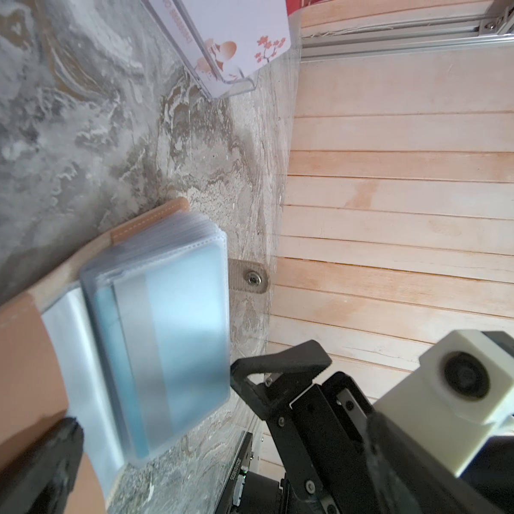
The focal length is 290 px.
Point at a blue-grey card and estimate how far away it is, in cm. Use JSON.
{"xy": [174, 329], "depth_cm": 12.4}
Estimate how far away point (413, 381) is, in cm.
16.8
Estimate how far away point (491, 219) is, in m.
0.588
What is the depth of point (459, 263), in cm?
60.8
